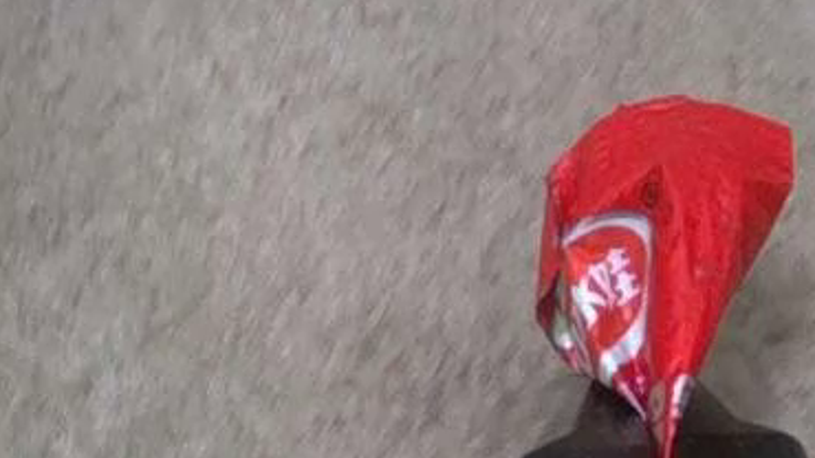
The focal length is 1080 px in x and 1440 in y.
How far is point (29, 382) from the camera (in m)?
0.143
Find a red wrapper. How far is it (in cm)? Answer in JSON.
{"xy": [653, 243], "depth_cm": 12.8}
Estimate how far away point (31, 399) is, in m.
0.142
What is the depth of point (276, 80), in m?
0.164
